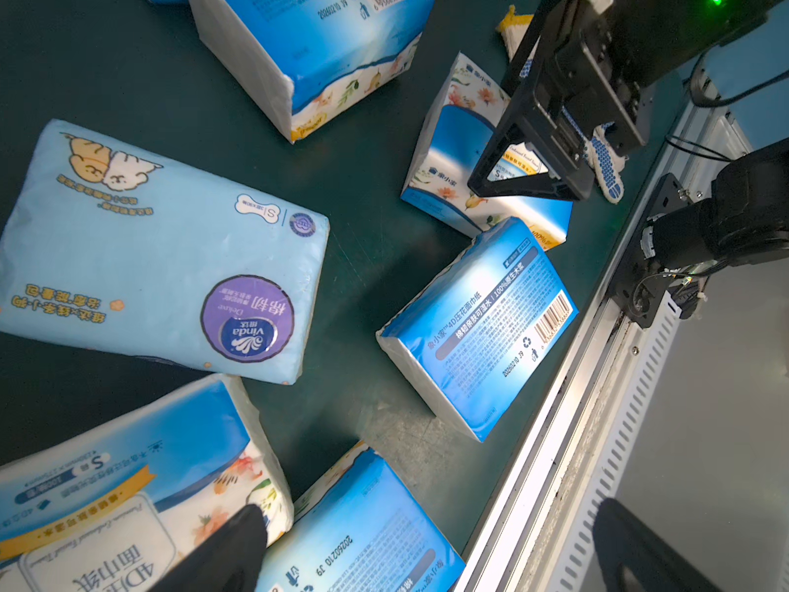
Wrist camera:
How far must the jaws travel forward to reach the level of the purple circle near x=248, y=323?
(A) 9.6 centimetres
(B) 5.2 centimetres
(A)
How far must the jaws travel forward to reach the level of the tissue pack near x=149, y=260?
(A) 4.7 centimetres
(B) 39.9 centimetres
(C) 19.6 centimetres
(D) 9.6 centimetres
(D)
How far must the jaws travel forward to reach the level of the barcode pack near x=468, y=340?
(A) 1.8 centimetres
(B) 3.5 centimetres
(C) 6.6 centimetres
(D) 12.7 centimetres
(D)
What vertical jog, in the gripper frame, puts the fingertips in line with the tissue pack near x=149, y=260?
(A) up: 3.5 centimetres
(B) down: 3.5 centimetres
(A)
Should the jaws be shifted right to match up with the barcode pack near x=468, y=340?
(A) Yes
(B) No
(A)
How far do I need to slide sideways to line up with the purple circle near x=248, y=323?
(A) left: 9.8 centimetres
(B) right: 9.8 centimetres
(A)
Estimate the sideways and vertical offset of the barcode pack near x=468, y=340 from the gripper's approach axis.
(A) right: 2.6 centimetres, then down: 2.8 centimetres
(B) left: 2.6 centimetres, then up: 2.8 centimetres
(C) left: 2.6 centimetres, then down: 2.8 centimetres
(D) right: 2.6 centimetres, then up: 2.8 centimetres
(A)
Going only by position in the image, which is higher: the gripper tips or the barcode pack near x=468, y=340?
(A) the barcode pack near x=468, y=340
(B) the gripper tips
(A)
